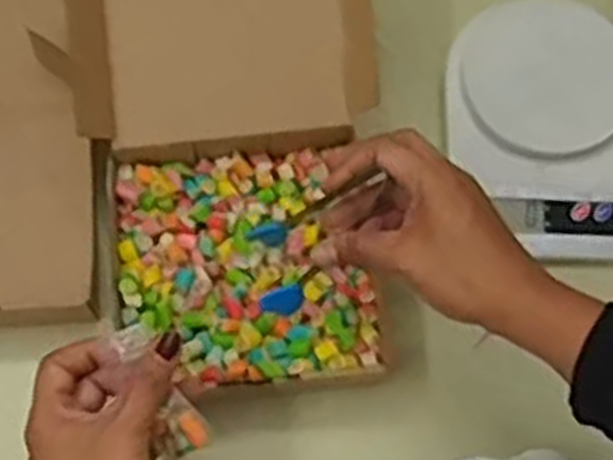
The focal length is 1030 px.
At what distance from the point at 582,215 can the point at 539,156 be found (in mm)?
48

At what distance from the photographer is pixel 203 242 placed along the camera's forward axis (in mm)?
660

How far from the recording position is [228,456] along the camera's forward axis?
2.125ft

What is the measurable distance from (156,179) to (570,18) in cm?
29.3

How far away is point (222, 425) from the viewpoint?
0.658 metres

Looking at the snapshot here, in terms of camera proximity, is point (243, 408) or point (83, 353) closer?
point (83, 353)

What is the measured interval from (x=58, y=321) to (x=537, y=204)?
319 millimetres

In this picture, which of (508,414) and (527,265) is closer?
(527,265)

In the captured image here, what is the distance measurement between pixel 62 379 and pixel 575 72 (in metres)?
0.392

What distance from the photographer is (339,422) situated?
2.139 feet

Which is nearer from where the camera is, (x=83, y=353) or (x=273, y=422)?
(x=83, y=353)

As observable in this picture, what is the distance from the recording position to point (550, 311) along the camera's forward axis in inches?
20.99

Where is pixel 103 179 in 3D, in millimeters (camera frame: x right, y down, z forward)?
(-128, -32, 644)

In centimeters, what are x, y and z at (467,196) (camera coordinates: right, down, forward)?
(8.5, -1.8, 55.6)

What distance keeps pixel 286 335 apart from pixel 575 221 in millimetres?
205

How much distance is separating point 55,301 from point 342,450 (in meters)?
0.200

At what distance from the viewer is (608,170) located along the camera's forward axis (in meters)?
0.694

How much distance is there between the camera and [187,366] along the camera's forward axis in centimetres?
62.3

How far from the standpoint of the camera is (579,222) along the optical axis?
687mm

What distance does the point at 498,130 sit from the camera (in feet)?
2.272

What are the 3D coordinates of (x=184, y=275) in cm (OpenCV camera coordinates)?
(-7.6, 2.8, 64.6)
